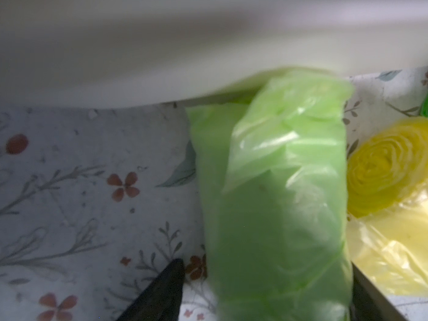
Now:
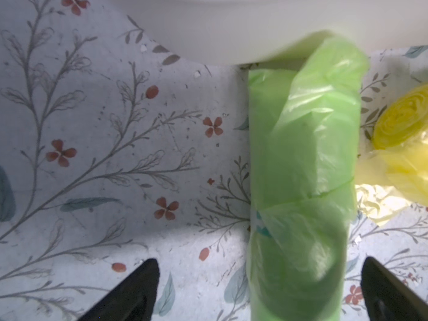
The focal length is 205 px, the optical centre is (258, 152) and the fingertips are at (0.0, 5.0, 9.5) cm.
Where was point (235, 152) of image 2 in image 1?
[161, 217]
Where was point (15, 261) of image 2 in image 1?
out of view
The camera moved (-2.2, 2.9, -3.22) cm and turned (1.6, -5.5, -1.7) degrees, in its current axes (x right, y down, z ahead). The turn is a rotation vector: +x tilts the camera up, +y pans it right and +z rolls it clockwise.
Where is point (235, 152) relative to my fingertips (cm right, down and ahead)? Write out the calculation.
Match in image 1: (161, 217)
Lens distortion: small
Without the rotation = (161, 217) rotated by (-1.6, 5.5, 1.7) degrees = (181, 218)
Disparity in y = 218 - 152 = 66 px
Pixels from centre = 218 - 152 = 66 px
Depth = (focal length · move down - pixels from centre · move ahead) / disparity = (205 · 2.9 - 66 · (-3.22)) / 66 = (594.5 - (-212.52)) / 66 = 807.02 / 66 = 12.2 cm
Right of the camera = (x - centre x) · depth / focal length = (235 - 258) · 12.2 / 205 = -1.4 cm
Down from the camera = (y - centre y) · depth / focal length = (152 - 152) · 12.2 / 205 = 0.0 cm
From the fingertips = (right, down, depth) - fingertips = (-1.4, 0.0, 12.2) - (0.0, 5.0, 9.5) = (-1.4, -5.0, 2.7) cm
If I closed now, would that point be between the fingertips? no
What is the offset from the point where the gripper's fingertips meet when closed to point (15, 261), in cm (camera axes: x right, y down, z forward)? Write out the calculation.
Match in image 1: out of view, so can't triangulate
Depth by eye ≈ 11.2 cm
Right of the camera ≈ -13.3 cm
Down from the camera ≈ 5.6 cm
From the fingertips = (right, down, depth) - fingertips = (-13.3, 5.6, 11.2) - (0.0, 5.0, 9.5) = (-13.3, 0.6, 1.7) cm
If I closed now, would that point be between the fingertips? no
